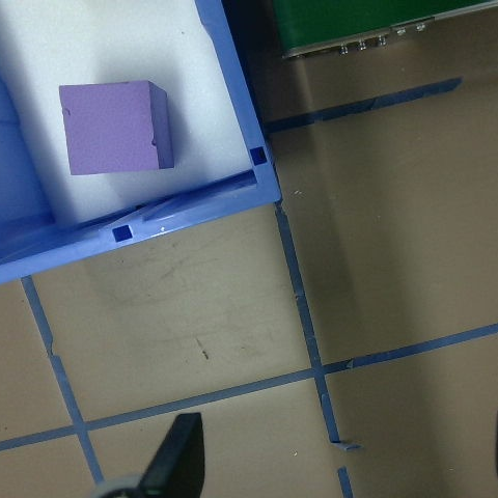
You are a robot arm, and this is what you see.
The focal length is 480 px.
- sensor-to-purple block at (x=115, y=121) distance: 330 mm
- the purple block at (x=115, y=121) grip opening: 71 mm
